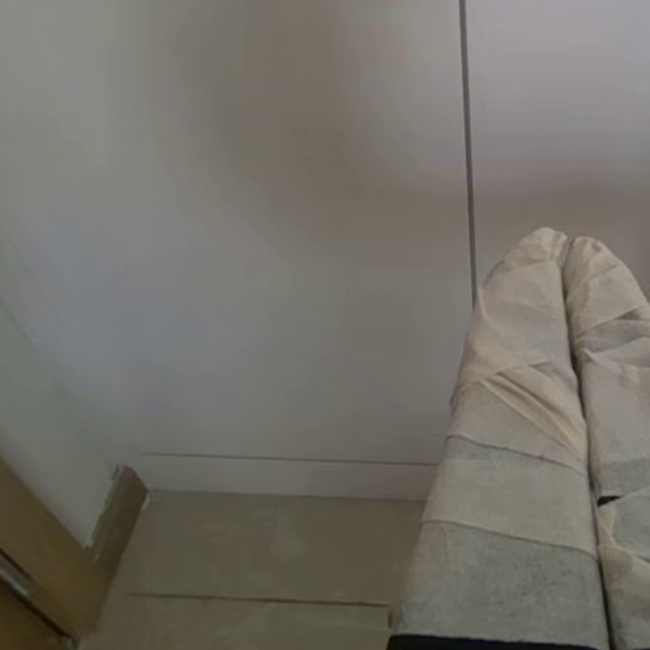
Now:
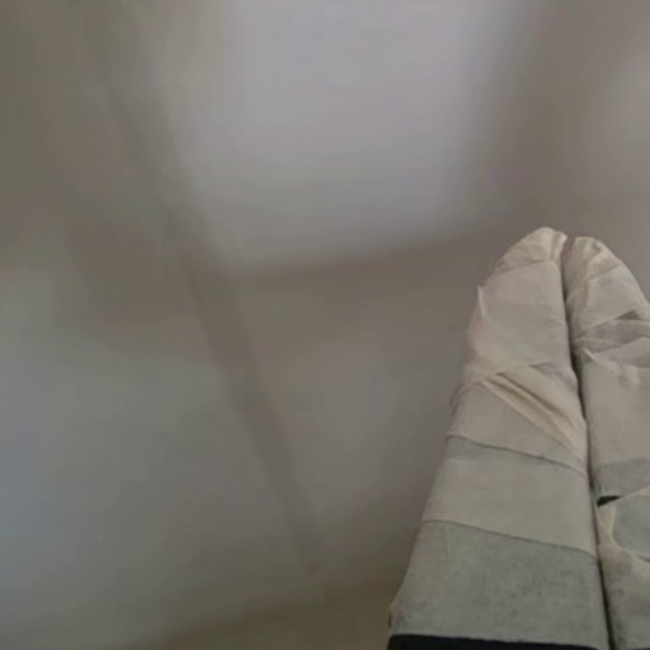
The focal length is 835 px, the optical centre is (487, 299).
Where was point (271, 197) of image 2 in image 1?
[527, 110]
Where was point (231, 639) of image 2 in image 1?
[378, 530]
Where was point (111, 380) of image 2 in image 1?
[345, 256]
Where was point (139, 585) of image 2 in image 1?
[312, 459]
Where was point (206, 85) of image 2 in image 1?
out of view
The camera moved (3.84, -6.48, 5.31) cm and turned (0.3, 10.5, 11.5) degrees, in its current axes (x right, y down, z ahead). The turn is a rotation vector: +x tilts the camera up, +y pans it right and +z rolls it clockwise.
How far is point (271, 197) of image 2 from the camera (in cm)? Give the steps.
In image 1: (527, 110)
Lens distortion: small
With the camera's turn undone = (527, 110) rotated by (-0.3, -10.5, -11.5) degrees = (336, 124)
Disparity in y = 124 − 197 = -73 px
Pixels from centre = 124 − 299 = -175 px
Depth = (focal length × move down − pixels from centre × move ahead) ÷ disparity = (835 × (-6.48) − (-175) × 5.31) ÷ (-73) = (-5410.8 − (-929.25)) ÷ (-73) = -4481.55 ÷ (-73) = 61.4 cm
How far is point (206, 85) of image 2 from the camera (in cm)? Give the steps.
In image 1: out of view, so can't triangulate
Depth ≈ 52.7 cm
